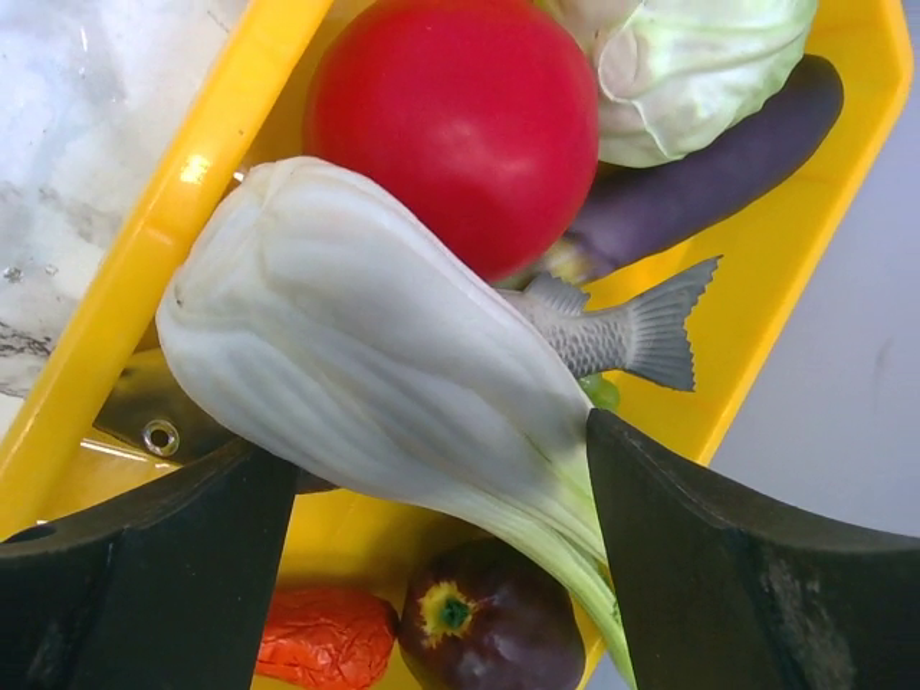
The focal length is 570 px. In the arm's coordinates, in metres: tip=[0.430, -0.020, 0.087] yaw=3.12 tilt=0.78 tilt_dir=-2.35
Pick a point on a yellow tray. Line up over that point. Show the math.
Yellow tray: at (59, 467)
Spot straight below the gripper: (440, 422)
Gap right in the image ≈ -0.082 m
Gap up in the image ≈ 0.010 m (as if seen from straight overhead; perspective puts the point's pixel below the landing spot)
Image right, in the arm's axes = (cos(yaw), sin(yaw)) = (cos(3.12), sin(3.12)) = (-1.000, 0.022)
Image up, in the arm's axes = (-sin(yaw), cos(yaw)) = (-0.022, -1.000)
Move = gap right × image right + gap up × image up = -0.082 × (-1.000, 0.022) + 0.010 × (-0.022, -1.000) = (0.082, -0.012) m
Target = tip + move = (0.430, -0.020) + (0.082, -0.012) = (0.512, -0.032) m
Length of the move = √(0.082² + (-0.012)²) = 0.083 m
Already lined up (within 0.02 m)? 0.083 ≥ 0.02, so no
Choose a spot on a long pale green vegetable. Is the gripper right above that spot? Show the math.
Long pale green vegetable: at (321, 324)
Spot straight below the gripper: (440, 422)
Gap right in the image ≈ -0.036 m
Gap up in the image ≈ 0.037 m
Image right, in the arm's axes = (cos(yaw), sin(yaw)) = (cos(3.12), sin(3.12)) = (-1.000, 0.022)
Image up, in the arm's axes = (-sin(yaw), cos(yaw)) = (-0.022, -1.000)
Move = gap right × image right + gap up × image up = -0.036 × (-1.000, 0.022) + 0.037 × (-0.022, -1.000) = (0.035, -0.038) m
Target = tip + move = (0.430, -0.020) + (0.035, -0.038) = (0.465, -0.058) m
Length of the move = √(0.035² + (-0.038)²) = 0.052 m
Lined up (within 0.02 m)? 0.052 ≥ 0.02, so no
